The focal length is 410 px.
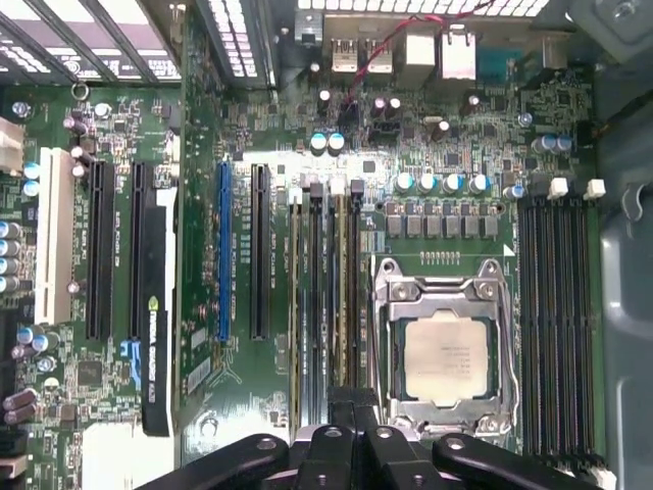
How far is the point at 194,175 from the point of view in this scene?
6.06 inches

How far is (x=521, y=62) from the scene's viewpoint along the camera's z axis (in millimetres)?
218

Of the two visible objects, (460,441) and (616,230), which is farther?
(616,230)

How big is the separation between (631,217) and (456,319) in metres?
0.103

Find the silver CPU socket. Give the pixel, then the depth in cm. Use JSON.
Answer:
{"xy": [446, 348], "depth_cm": 20.7}

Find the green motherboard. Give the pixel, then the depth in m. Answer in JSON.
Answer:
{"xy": [429, 134], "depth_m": 0.221}

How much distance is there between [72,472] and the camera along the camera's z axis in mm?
202

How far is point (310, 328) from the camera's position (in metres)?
0.210

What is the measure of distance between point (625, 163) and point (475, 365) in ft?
0.428

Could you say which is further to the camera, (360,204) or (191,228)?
(360,204)

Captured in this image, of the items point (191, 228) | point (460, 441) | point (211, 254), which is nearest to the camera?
point (460, 441)

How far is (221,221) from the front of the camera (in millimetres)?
205

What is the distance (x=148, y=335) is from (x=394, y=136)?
156 mm

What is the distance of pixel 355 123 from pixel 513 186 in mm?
91

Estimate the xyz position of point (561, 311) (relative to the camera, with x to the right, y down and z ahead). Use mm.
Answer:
(128, 33, 216)

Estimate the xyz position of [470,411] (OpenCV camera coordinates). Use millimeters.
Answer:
(75, 83, 207)

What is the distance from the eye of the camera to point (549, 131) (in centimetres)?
22.5

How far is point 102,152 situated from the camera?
211mm

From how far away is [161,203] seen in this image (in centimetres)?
14.8
